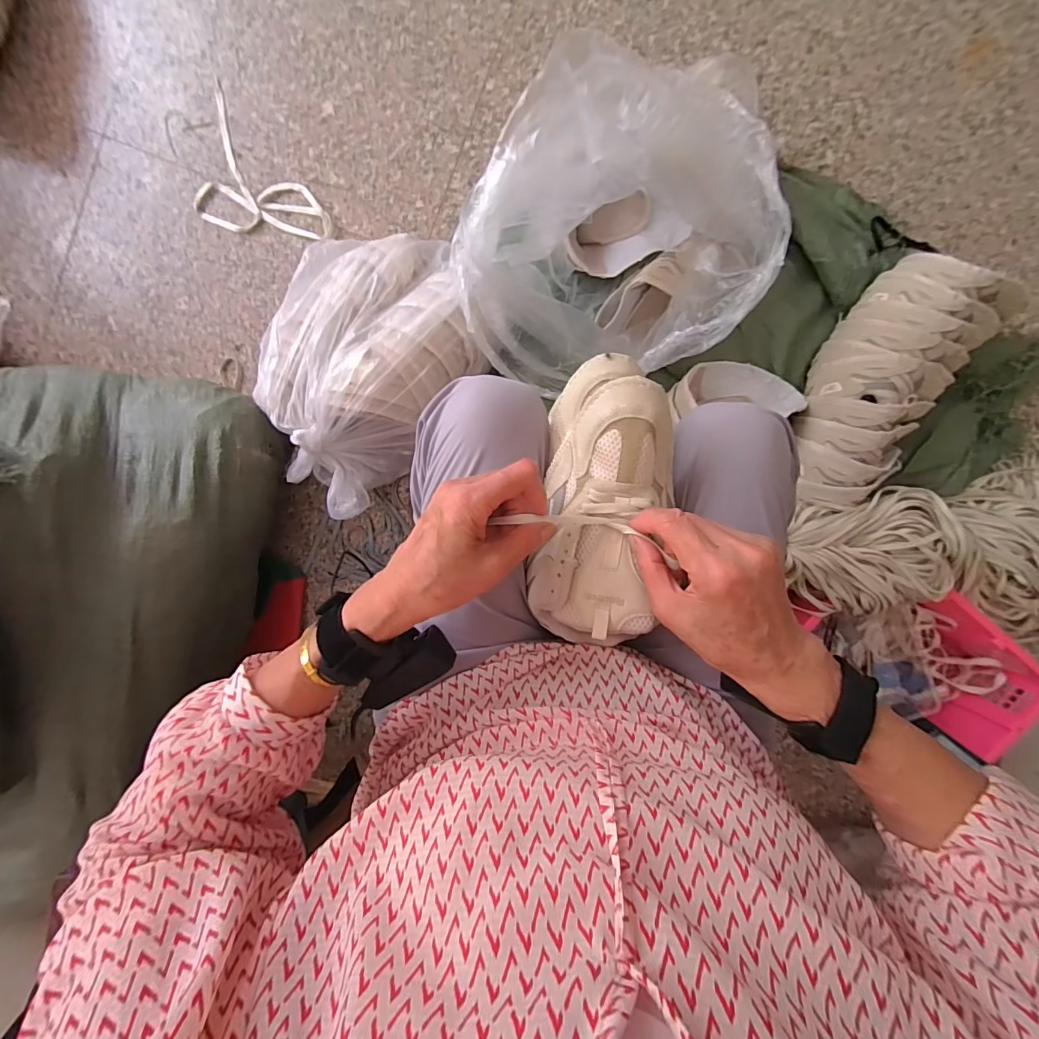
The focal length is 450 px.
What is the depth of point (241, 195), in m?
0.785
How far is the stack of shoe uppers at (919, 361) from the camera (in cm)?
67.5
